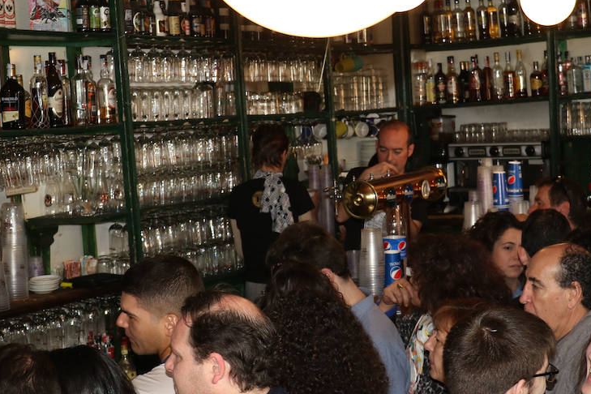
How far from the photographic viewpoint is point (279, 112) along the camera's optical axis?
6.92 meters

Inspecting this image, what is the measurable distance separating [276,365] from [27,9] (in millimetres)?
3555

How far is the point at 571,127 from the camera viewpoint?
7.63 m

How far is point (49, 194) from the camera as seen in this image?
18.0 ft

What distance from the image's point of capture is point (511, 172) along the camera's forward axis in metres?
5.50

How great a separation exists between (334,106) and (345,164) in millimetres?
563

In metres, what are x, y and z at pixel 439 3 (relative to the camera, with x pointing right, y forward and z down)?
(1.20, 8.20, -1.60)

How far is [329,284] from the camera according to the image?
3108 millimetres

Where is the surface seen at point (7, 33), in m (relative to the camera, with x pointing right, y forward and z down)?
(-1.43, 5.10, -0.81)

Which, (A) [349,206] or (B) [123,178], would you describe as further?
(B) [123,178]

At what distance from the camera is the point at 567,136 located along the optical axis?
7.61m

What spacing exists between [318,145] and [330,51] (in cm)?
70

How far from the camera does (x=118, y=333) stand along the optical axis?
559cm

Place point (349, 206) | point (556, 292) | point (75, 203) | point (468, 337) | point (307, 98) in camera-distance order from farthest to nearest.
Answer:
1. point (307, 98)
2. point (75, 203)
3. point (349, 206)
4. point (556, 292)
5. point (468, 337)

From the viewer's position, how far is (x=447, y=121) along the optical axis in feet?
26.8

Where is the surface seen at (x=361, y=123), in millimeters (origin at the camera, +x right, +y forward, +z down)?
(518, 7799, -576)

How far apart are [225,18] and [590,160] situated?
3.08 meters

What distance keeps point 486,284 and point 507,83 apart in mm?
4508

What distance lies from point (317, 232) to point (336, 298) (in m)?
1.02

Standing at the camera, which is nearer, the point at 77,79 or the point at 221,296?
the point at 221,296

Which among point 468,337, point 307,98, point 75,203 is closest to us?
point 468,337

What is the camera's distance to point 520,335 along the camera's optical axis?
2500mm

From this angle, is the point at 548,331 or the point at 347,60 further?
the point at 347,60
